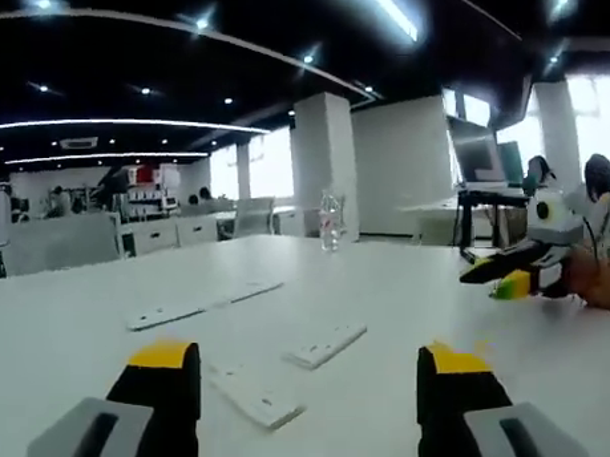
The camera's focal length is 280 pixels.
Is the surface at (x=89, y=338) nearer than 20 centimeters to the camera or not?
A: Yes B: No
B
By how much does the camera's distance to the surface at (x=214, y=130) exceed its distance to the surface at (x=372, y=267)?
A: 217 centimeters B: 497 centimeters C: 144 centimeters D: 329 centimeters
B
What's the range from the camera to the table seen at (x=363, y=417)?
A: 18 centimeters B: 10 centimeters
A
Say which is more distant from the camera: the surface at (x=105, y=195) or the surface at (x=407, y=425).
A: the surface at (x=105, y=195) B: the surface at (x=407, y=425)
A
The surface at (x=201, y=158) — depth?
A: 315 centimeters B: 579 centimeters
B
depth from camera for the surface at (x=281, y=359)
A: 40 centimeters B: 28 centimeters C: 20 centimeters
B
